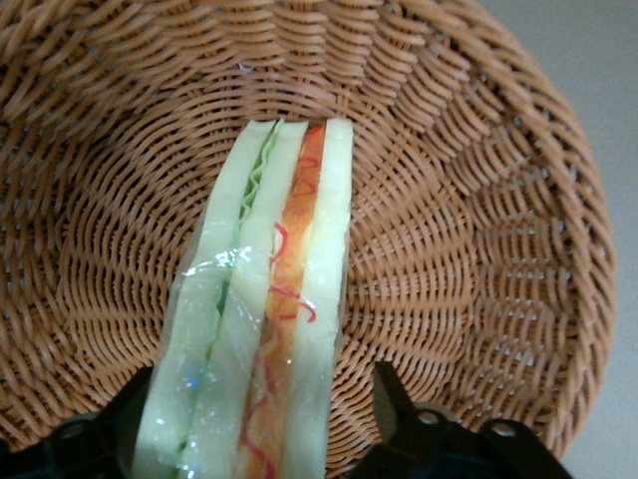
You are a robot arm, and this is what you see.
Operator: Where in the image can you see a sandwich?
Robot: (269, 299)
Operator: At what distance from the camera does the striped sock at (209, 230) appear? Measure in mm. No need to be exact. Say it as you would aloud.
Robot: Not in view.
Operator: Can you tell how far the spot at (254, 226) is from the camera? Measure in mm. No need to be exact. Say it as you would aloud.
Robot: One hundred twenty-eight millimetres.
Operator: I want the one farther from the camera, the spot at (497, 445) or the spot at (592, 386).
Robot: The spot at (592, 386).
